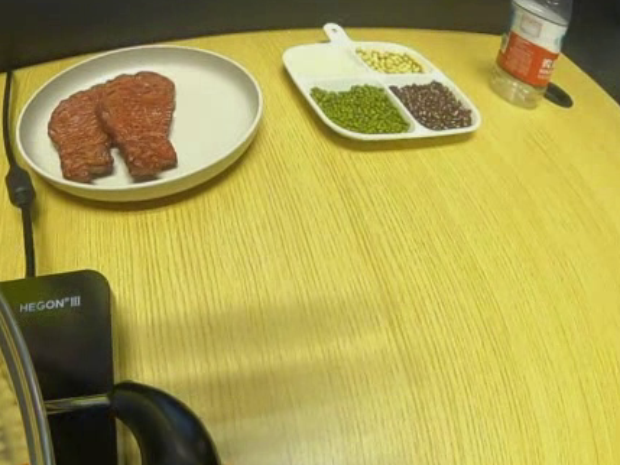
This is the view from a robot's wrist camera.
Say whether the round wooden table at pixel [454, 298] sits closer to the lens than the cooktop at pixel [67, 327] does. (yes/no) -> no
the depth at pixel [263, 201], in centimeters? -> 33.0 centimeters
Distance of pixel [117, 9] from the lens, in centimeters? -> 41.2 centimeters
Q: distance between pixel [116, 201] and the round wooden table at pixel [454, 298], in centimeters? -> 24.9 centimeters
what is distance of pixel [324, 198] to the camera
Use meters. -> 0.338 meters
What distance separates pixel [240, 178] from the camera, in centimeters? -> 34.3 centimeters
